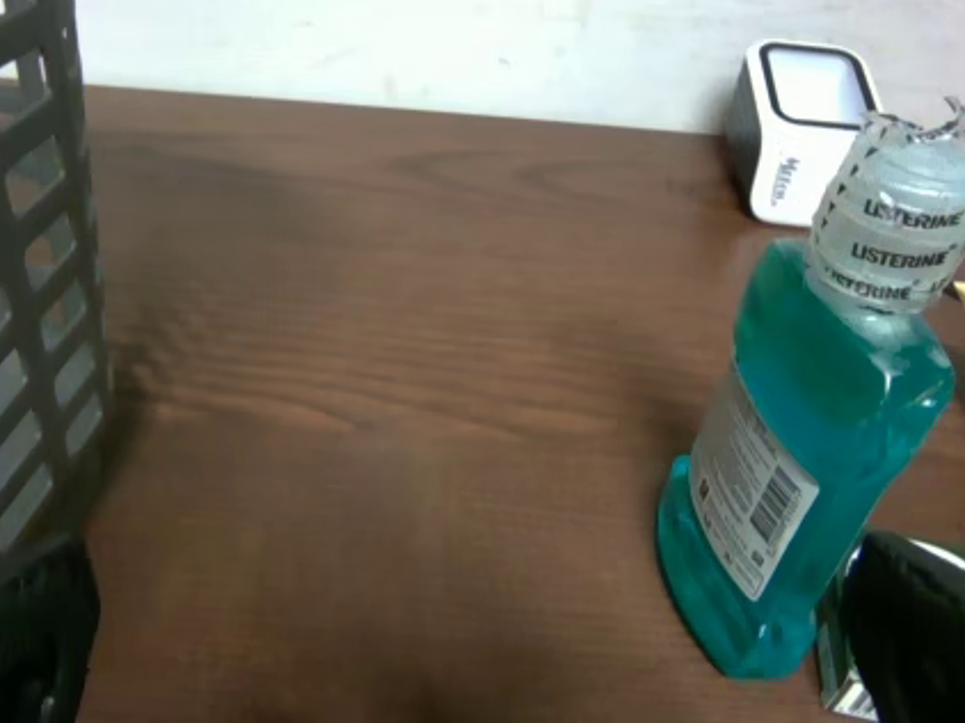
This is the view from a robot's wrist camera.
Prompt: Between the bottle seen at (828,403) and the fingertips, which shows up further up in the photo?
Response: the bottle seen at (828,403)

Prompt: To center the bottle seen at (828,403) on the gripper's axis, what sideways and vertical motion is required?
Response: 8.9 centimetres to the right, then 3.1 centimetres down

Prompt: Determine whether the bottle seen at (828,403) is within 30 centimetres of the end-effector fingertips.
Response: yes

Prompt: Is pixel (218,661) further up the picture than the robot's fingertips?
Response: no

